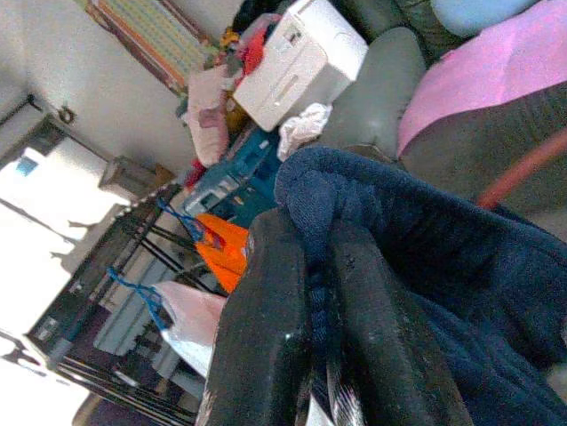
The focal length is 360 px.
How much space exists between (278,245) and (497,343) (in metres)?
0.085

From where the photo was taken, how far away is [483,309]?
122mm

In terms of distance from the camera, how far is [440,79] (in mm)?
978

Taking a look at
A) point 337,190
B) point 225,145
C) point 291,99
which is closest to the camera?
point 337,190

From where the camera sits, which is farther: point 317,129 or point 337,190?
point 317,129

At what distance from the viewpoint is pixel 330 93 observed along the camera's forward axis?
1148 mm

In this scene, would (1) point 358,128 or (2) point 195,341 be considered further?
(1) point 358,128

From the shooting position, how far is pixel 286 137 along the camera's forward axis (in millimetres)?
1150

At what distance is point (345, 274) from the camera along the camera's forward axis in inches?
2.70

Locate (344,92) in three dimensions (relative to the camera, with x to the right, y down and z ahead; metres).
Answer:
(0.194, -0.386, 1.143)

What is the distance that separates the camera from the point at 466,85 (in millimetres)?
852

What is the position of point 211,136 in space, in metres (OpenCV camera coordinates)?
(-0.283, -0.303, 1.427)

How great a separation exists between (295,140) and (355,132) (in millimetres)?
228

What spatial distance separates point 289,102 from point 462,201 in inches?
44.26

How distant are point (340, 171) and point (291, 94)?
112.3cm

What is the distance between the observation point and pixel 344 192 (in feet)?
0.313

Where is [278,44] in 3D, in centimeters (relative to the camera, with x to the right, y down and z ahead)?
(-1.5, -51.8, 109.7)

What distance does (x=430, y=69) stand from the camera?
1079mm

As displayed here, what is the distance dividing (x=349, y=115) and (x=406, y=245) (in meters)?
0.963

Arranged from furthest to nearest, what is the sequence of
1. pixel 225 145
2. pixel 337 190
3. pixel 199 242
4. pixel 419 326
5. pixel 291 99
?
pixel 225 145 → pixel 291 99 → pixel 199 242 → pixel 337 190 → pixel 419 326

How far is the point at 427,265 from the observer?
0.121 m

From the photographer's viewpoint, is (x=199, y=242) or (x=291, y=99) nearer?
(x=199, y=242)
